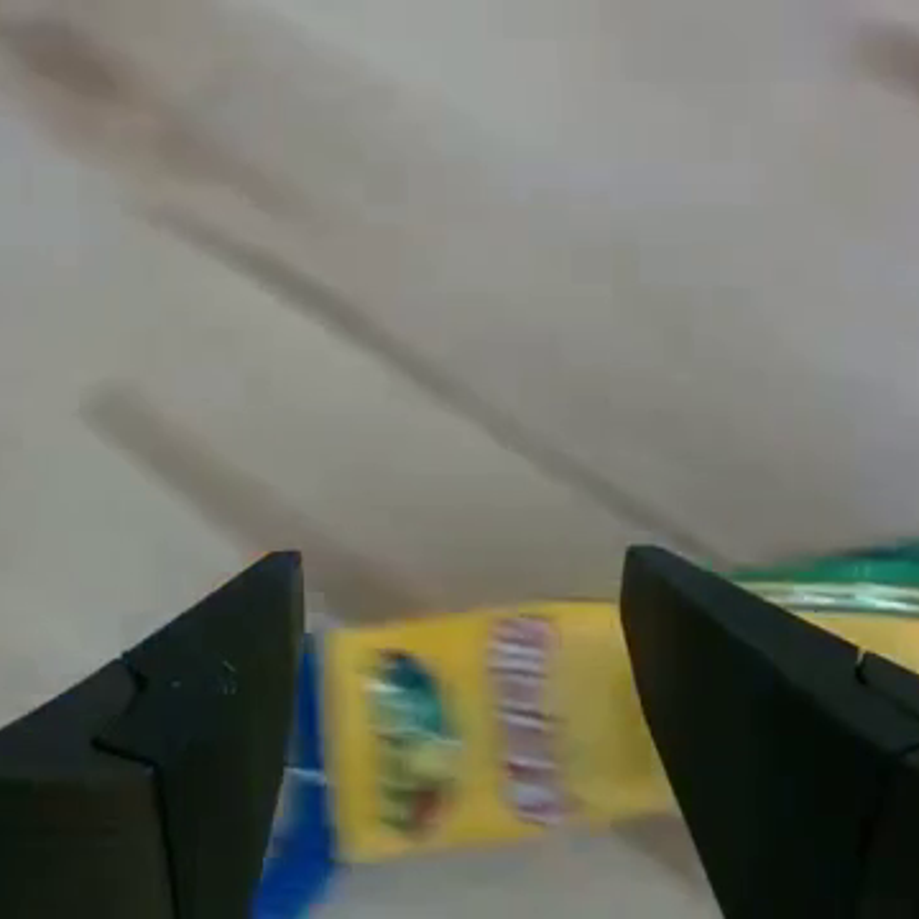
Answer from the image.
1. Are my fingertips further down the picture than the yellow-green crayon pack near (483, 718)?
Nope.
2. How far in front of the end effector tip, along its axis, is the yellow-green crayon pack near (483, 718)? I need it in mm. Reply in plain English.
Looking down the gripper's axis, the fingertips are behind the yellow-green crayon pack near (483, 718) by 9 millimetres.
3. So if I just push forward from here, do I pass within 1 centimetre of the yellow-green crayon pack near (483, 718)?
nope
